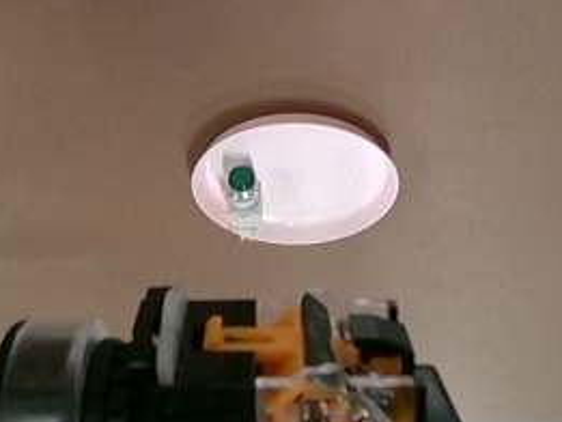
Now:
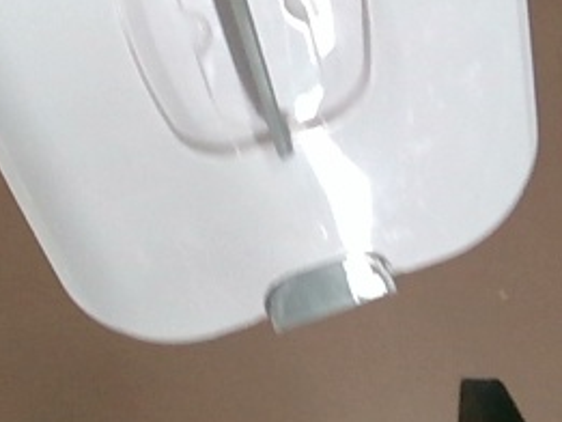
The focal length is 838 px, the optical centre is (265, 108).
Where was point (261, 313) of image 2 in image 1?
out of view
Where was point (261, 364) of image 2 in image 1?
[400, 3]
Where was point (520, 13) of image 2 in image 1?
out of view
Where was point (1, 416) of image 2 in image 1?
out of view
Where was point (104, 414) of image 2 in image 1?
[227, 18]
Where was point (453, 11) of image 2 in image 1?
out of view
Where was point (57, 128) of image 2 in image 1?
out of view
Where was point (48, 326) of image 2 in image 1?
out of view
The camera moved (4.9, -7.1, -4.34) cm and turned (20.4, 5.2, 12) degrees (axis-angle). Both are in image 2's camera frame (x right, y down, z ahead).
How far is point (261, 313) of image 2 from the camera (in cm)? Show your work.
Same point in image 1: out of view, so can't triangulate
Depth ≈ 40.9 cm
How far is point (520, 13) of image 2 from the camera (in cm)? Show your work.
Same point in image 1: out of view, so can't triangulate
Depth ≈ 36.2 cm
